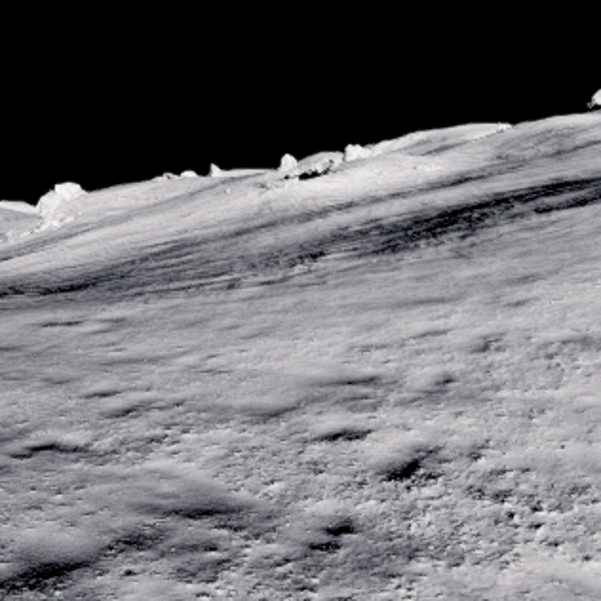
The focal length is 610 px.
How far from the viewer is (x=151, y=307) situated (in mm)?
16387

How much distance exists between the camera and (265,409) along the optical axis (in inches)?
337

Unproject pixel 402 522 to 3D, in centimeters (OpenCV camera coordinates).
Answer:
(98, 217, 595)

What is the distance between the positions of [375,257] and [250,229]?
62.5 ft

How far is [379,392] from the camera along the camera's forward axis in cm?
911

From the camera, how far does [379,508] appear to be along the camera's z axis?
616cm

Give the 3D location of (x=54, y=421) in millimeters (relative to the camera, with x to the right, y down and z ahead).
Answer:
(-3602, 1744, 8323)

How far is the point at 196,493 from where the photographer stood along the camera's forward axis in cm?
635

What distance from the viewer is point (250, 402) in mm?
8877

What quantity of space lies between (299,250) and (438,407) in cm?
1680

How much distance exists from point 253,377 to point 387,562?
5.08 m

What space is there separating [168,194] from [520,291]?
5061 cm

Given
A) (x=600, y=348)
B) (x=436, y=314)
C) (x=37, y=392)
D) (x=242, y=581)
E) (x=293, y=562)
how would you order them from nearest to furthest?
(x=242, y=581) < (x=293, y=562) < (x=37, y=392) < (x=600, y=348) < (x=436, y=314)

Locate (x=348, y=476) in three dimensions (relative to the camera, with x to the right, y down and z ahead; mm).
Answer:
(528, 1966, 6769)

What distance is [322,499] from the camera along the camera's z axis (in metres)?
6.32

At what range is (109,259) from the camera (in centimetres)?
3440

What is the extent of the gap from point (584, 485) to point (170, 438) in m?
4.65

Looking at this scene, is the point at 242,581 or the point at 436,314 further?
the point at 436,314

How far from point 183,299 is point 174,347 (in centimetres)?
512

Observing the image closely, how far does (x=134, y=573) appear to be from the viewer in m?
4.73

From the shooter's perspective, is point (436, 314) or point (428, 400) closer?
point (428, 400)

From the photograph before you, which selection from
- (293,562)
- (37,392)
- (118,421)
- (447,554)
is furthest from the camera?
(37,392)

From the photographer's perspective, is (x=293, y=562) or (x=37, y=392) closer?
(x=293, y=562)
